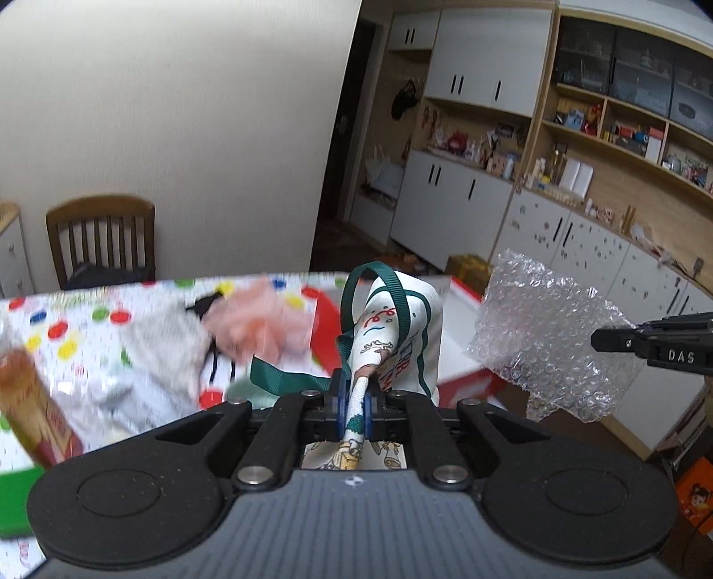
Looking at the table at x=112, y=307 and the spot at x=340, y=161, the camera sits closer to the table at x=112, y=307.
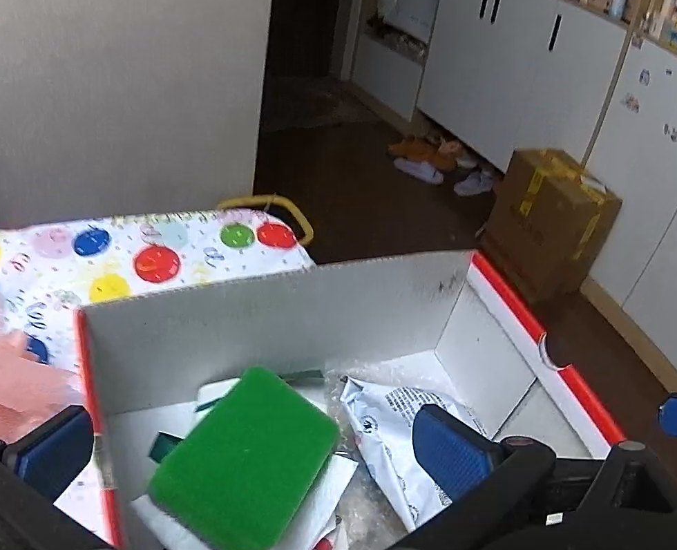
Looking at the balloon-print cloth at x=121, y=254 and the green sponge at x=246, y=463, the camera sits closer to the green sponge.
